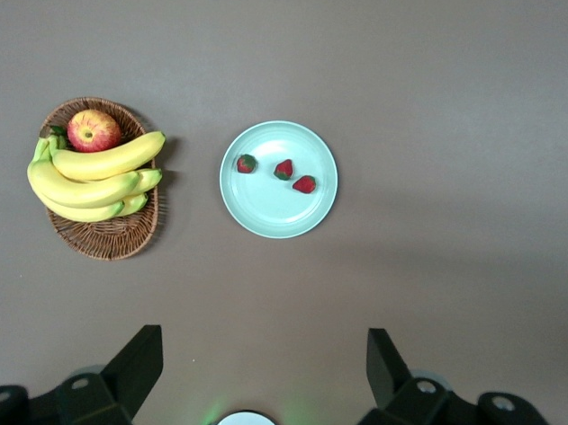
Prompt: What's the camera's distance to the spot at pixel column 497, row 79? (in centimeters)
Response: 56.2 centimeters

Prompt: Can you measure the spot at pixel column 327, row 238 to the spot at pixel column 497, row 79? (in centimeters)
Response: 38.2 centimeters

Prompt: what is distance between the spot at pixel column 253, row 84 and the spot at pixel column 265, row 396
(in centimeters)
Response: 59.9 centimeters

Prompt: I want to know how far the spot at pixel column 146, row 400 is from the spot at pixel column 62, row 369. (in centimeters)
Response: 18.3 centimeters

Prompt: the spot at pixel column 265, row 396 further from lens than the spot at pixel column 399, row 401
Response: yes

